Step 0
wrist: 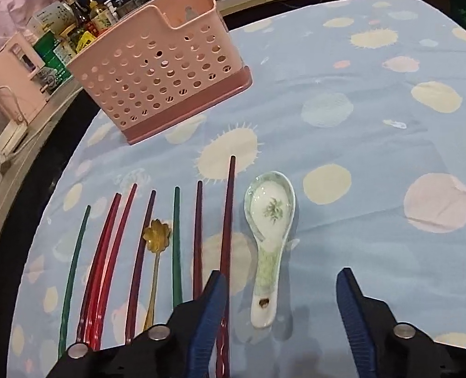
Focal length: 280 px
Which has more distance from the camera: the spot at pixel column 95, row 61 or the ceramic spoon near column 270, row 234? The spot at pixel column 95, row 61
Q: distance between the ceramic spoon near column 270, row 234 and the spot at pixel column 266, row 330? 0.065 m
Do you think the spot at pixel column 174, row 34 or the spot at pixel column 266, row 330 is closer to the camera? The spot at pixel column 266, row 330
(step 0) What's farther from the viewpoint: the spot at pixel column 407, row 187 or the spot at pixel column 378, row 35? The spot at pixel column 378, row 35
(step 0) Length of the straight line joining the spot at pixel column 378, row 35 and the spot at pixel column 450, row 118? 0.185 m
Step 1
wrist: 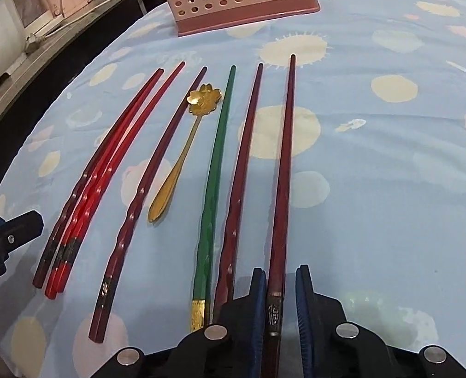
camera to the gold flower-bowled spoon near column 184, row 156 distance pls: 0.193 m
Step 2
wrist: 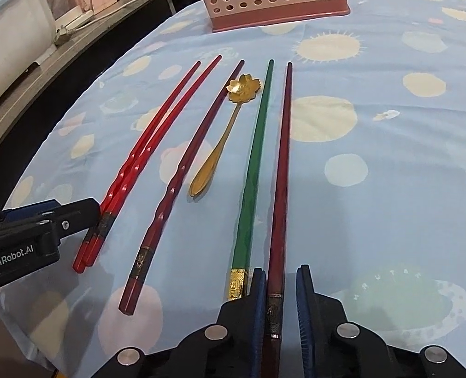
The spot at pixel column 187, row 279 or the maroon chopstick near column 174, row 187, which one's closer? The spot at pixel column 187, row 279
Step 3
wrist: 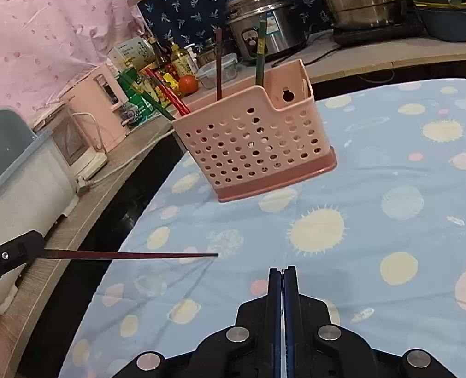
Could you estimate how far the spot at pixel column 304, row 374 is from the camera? 0.061 m
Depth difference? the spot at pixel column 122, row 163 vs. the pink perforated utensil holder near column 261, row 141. 0.283 m
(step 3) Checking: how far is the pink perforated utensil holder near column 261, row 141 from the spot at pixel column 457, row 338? 0.306 m
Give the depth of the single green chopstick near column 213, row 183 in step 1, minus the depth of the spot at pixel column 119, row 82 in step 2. -0.181 m
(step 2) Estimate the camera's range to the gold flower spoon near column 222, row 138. 0.201 m
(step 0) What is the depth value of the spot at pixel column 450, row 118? 0.177 m
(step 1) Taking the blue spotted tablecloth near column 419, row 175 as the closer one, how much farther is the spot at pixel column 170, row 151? 0.068 m
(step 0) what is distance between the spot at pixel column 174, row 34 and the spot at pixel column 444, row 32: 0.334 m
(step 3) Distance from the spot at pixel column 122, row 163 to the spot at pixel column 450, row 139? 0.651 m
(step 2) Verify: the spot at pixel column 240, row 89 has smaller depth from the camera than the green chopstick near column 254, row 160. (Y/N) N
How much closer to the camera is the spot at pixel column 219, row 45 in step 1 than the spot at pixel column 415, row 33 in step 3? 0.329 m
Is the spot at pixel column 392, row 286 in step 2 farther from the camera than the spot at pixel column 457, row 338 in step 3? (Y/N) N
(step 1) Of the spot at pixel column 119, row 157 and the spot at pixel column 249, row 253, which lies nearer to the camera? The spot at pixel column 249, row 253
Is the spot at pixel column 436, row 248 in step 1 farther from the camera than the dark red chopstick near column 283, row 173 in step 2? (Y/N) N
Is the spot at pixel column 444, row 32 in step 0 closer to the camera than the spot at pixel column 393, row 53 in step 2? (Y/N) N
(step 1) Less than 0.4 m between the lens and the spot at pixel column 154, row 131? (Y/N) Y
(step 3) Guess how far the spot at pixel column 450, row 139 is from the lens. 0.296 m
